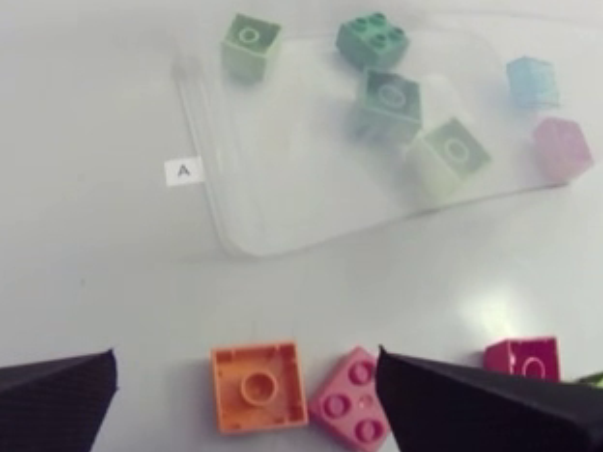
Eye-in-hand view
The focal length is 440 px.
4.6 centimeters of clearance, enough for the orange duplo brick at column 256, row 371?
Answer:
yes
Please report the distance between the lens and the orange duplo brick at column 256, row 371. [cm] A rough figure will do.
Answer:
roughly 15 centimeters
